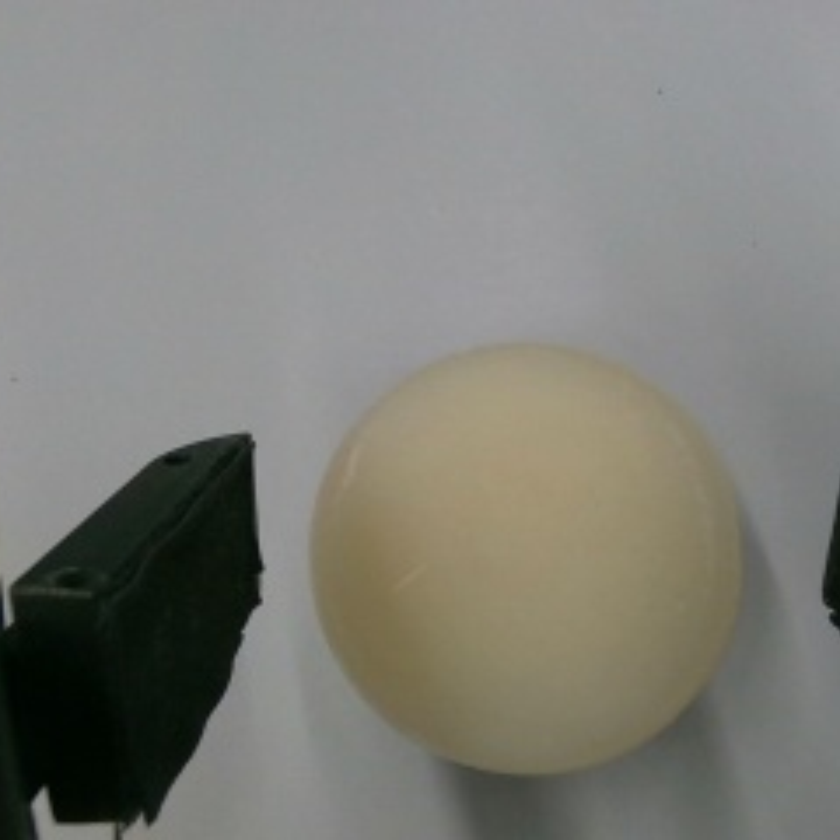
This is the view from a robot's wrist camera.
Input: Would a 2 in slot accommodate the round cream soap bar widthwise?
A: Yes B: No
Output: B
